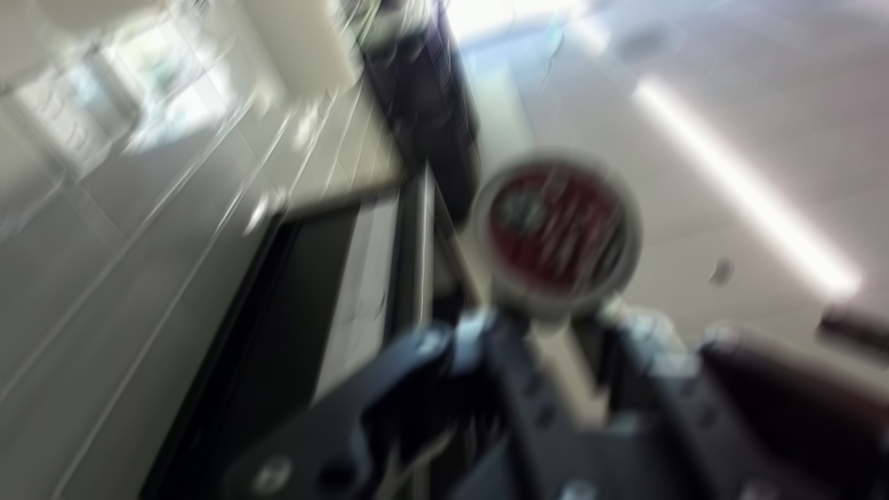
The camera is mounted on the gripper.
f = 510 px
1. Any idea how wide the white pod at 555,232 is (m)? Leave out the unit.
0.046
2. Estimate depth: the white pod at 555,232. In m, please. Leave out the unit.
0.137
